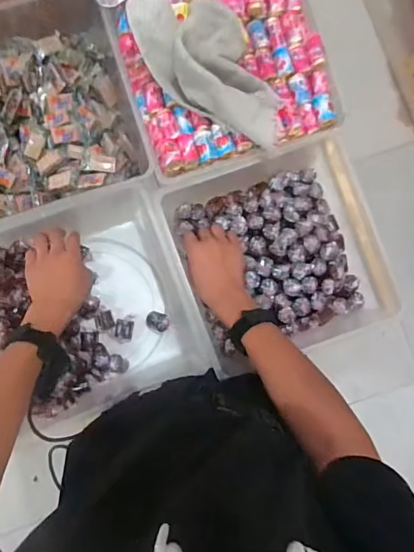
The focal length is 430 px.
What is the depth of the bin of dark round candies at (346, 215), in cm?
66.4
